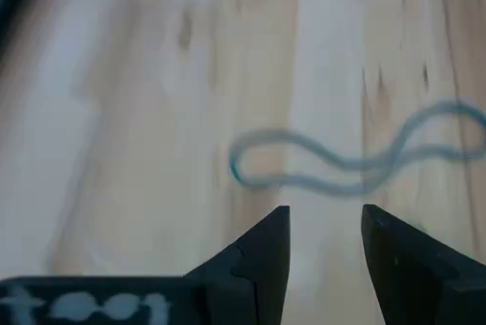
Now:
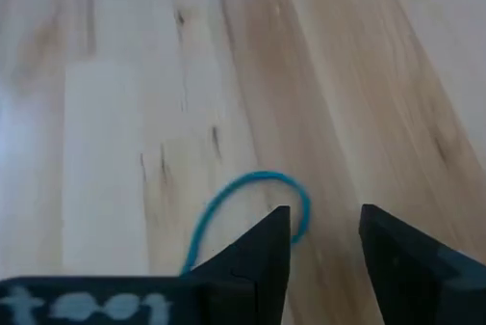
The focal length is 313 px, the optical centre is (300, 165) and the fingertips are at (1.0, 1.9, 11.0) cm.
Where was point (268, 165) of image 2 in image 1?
[464, 100]
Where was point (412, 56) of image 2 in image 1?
out of view
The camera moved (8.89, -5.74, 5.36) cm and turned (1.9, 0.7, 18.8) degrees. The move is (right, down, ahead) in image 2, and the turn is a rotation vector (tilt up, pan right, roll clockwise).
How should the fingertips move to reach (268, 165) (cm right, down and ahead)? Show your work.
Match in image 1: (464, 100)
Lens distortion: small
Without the rotation = (464, 100) rotated by (-1.9, -0.7, -18.8) degrees = (430, 63)
Parallax in x = 430 − 268 = 162 px
Pixels from centre = 430 − 300 = 130 px
Depth = (focal length × move right − pixels from centre × move ahead) ÷ parallax = (313 × 8.89 − 130 × 5.36) ÷ 162 = (2782.57 − 696.8) ÷ 162 = 2085.77 ÷ 162 = 12.9 cm
Right of the camera = (x − centre x) × depth ÷ focal length = (268 − 300) × 12.9 ÷ 313 = -1.3 cm
Down from the camera = (y − centre y) × depth ÷ focal length = (165 − 165) × 12.9 ÷ 313 = 0.0 cm
From the fingertips = (right, down, depth) − fingertips = (-1.3, 0.0, 12.9) − (1.0, 1.9, 11.0) = (-2.3, -1.9, 1.9) cm
If I closed now, would that point be between the fingertips? no
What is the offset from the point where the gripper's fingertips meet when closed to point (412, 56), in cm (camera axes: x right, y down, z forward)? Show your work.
Match in image 1: out of view, so can't triangulate
Depth by eye ≈ 12.5 cm
Right of the camera = (x − centre x) × depth ÷ focal length = (412 − 300) × 12.5 ÷ 313 = 4.5 cm
Down from the camera = (y − centre y) × depth ÷ focal length = (56 − 165) × 12.5 ÷ 313 = -4.4 cm
From the fingertips = (right, down, depth) − fingertips = (4.5, -4.4, 12.5) − (1.0, 1.9, 11.0) = (3.5, -6.3, 1.5) cm
If I closed now, would that point be between the fingertips? no
